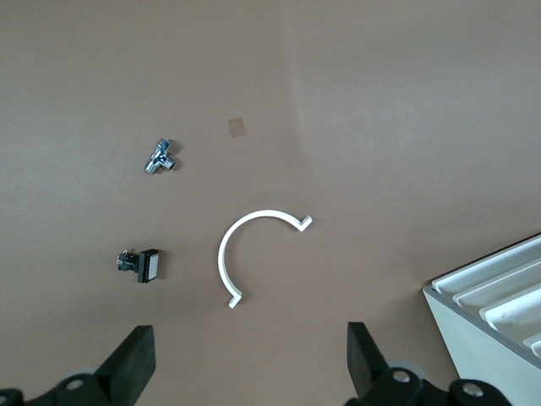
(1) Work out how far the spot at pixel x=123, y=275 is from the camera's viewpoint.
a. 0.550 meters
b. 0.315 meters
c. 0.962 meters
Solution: a. 0.550 meters
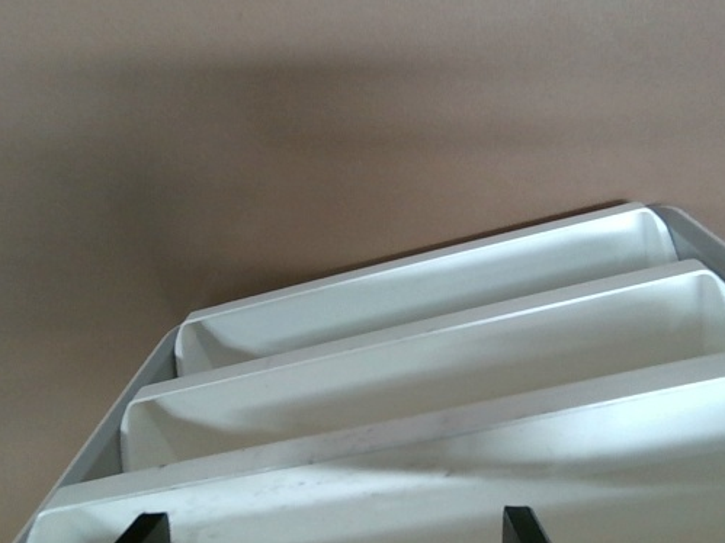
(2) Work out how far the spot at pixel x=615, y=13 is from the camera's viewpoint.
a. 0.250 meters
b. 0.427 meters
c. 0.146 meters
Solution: a. 0.250 meters
